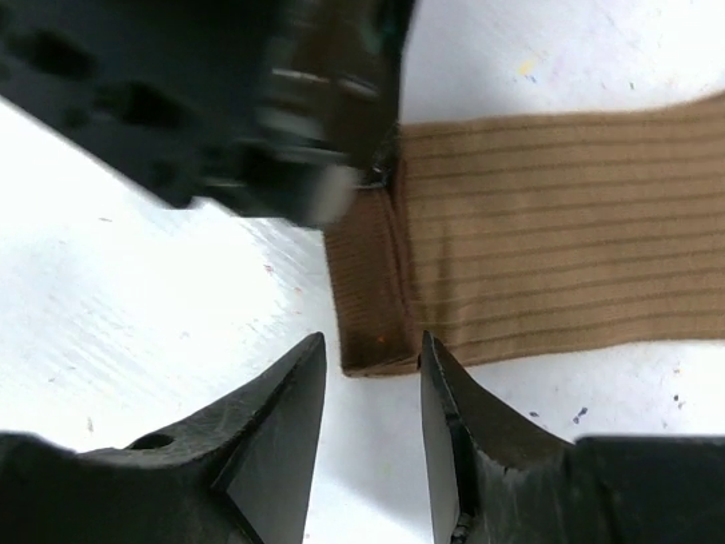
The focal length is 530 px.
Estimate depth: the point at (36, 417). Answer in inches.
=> 7.1 inches
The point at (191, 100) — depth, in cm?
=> 6.5 centimeters
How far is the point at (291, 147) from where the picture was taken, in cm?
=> 6.4 centimeters
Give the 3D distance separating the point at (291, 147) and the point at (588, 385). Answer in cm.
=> 14.7 centimeters
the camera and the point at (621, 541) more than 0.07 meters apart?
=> no
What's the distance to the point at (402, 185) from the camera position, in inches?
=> 6.5 inches
